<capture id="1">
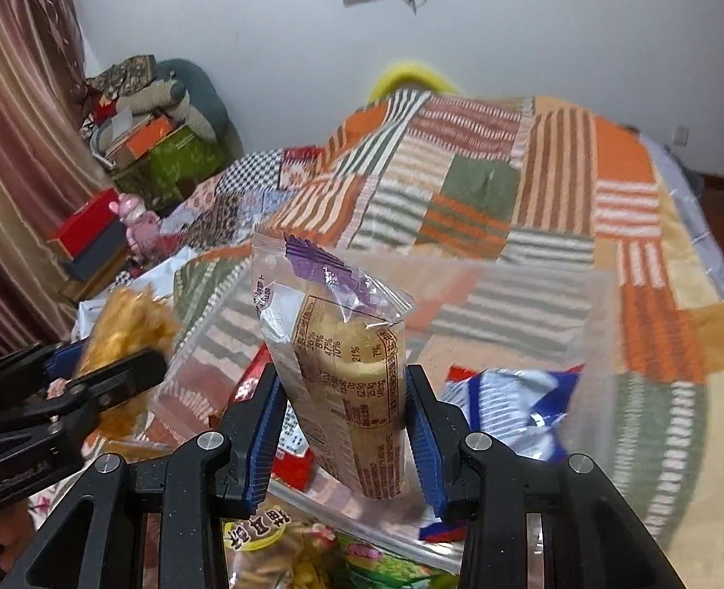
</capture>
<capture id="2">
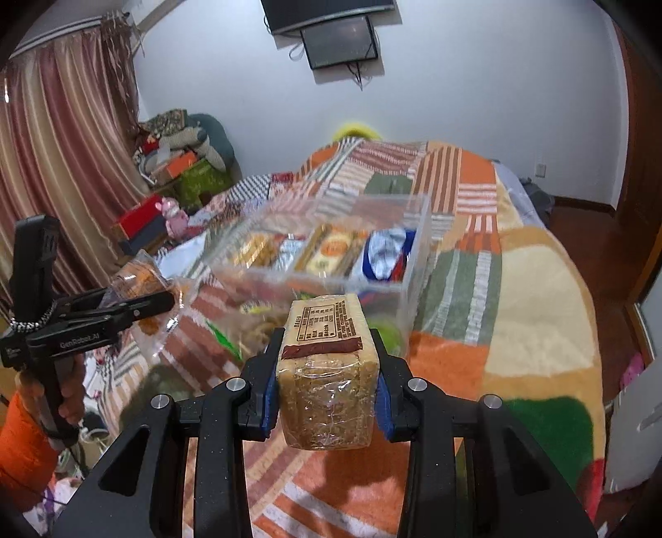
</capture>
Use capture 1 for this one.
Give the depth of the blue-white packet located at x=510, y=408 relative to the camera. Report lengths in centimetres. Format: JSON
{"answer_cm": 14.6}

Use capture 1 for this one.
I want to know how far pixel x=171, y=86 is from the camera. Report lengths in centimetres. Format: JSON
{"answer_cm": 122.9}

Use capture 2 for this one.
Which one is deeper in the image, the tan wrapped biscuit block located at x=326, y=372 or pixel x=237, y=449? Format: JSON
{"answer": "tan wrapped biscuit block located at x=326, y=372"}

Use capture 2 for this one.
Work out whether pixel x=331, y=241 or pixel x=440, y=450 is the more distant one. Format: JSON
{"answer": "pixel x=331, y=241"}

